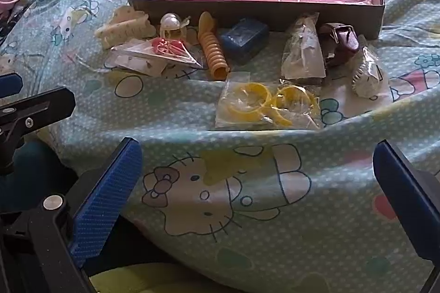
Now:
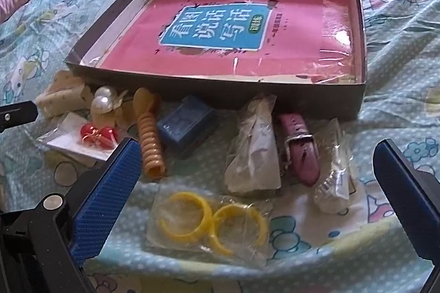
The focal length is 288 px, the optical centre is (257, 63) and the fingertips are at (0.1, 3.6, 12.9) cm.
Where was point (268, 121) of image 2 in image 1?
[313, 30]
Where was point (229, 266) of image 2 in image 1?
[291, 129]
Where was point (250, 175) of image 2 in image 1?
[302, 65]
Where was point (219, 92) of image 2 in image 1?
[270, 14]
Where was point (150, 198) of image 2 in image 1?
[217, 93]
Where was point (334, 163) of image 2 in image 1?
[366, 56]
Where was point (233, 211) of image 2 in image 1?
[292, 90]
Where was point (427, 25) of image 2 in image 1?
out of view
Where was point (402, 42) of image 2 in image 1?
out of view
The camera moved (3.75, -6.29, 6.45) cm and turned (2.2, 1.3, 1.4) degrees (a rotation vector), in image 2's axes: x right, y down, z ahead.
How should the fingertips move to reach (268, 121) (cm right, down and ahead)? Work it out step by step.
In image 1: (313, 30)
Lens distortion: small
Corrected for the turn = (313, 30) rotated by (-2.2, -1.3, -1.4) degrees = (305, 40)
Parallax in y = 40 - 121 = -81 px
Pixels from centre = 40 - 63 = -23 px
Depth = (focal length * move down - pixels from centre * move ahead) / parallax = (288 * (-6.29) - (-23) * 6.45) / (-81) = (-1811.52 - (-148.35)) / (-81) = -1663.17 / (-81) = 20.5 cm
Right of the camera = (x - centre x) * depth / focal length = (268 - 257) * 20.5 / 288 = 0.8 cm
Down from the camera = (y - centre y) * depth / focal length = (121 - 63) * 20.5 / 288 = 4.1 cm
From the fingertips = (right, down, depth) - fingertips = (0.8, 4.1, 20.5) - (0.1, 3.6, 12.9) = (0.7, 0.5, 7.6) cm
Would closing now pinch that exact spot? no
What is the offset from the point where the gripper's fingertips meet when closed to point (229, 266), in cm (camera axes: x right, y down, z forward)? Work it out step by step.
In image 1: (291, 129)
Lens distortion: too large to triangulate
Depth ≈ 13.6 cm
Right of the camera ≈ -1.6 cm
Down from the camera ≈ 11.8 cm
From the fingertips = (right, down, depth) - fingertips = (-1.6, 11.8, 13.6) - (0.1, 3.6, 12.9) = (-1.7, 8.2, 0.7) cm
Would closing now pinch that exact spot? no
